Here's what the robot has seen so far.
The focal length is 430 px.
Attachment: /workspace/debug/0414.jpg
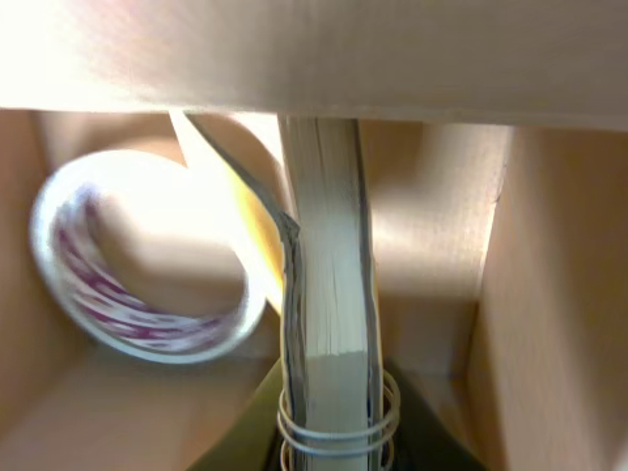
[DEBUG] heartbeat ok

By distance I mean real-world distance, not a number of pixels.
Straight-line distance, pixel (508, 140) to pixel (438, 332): 91 mm.
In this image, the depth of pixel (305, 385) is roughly 68 mm.
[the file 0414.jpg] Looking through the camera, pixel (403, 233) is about 175 mm away.
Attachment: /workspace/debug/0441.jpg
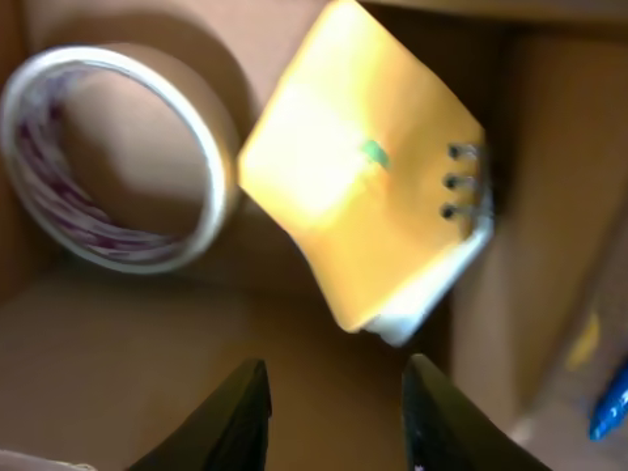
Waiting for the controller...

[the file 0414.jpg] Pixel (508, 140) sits 156 mm from the camera.
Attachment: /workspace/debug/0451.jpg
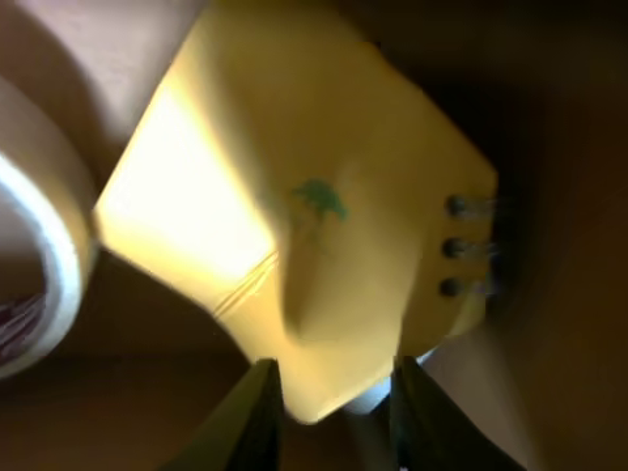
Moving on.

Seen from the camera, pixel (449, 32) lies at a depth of 108 mm.
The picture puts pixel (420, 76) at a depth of 114 mm.
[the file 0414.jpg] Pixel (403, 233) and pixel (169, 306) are 111 mm apart.
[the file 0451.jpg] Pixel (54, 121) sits 106 mm from the camera.
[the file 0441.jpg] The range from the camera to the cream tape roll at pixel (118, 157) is 188 mm.
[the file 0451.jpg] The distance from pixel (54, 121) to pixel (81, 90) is 11 mm.
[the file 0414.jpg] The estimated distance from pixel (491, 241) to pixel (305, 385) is 134 mm.
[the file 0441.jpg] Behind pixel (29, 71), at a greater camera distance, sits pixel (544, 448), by 73 mm.
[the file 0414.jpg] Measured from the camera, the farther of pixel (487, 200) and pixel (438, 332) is pixel (438, 332).
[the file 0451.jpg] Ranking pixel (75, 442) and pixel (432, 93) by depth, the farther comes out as pixel (75, 442).
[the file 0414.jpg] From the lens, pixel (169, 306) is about 197 mm away.
